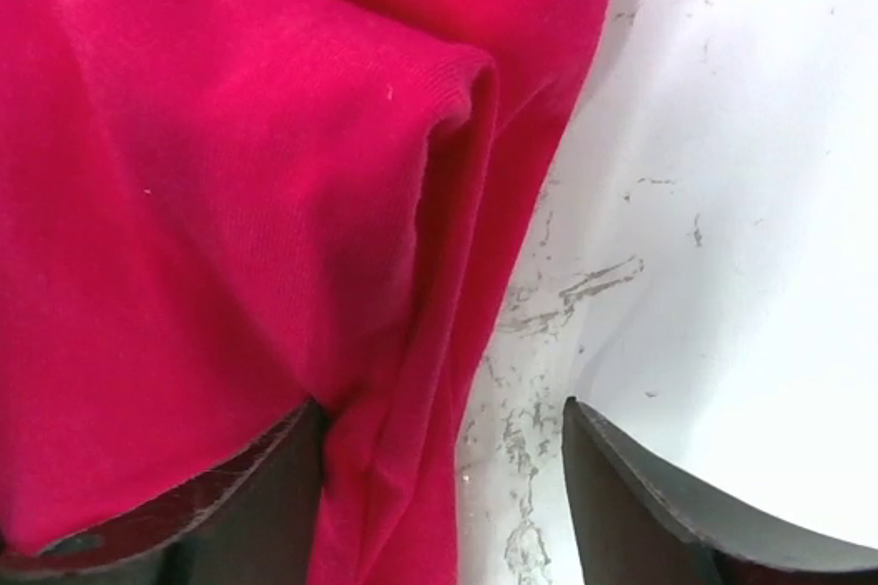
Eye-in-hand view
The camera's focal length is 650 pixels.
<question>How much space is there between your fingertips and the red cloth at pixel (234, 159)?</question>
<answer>7.0cm</answer>
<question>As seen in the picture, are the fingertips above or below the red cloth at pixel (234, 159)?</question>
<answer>below</answer>
